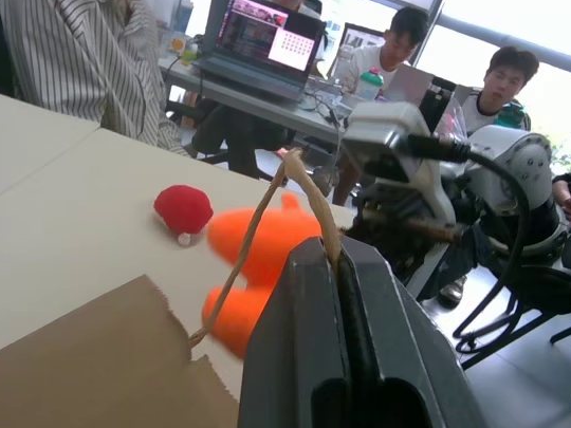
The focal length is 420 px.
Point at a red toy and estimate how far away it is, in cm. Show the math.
Location: (185, 210)
Opposite edges: (167, 187), (202, 230)
Size in the image = √((202 - 167)² + (230 - 187)²) = 55 px
Actual size ≈ 6.5 cm
Depth = focal length · actual size / size in the image = 420 · 6.5 / 55 = 49.6 cm
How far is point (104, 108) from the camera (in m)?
0.950
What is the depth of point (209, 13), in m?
1.006
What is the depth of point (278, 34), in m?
1.029
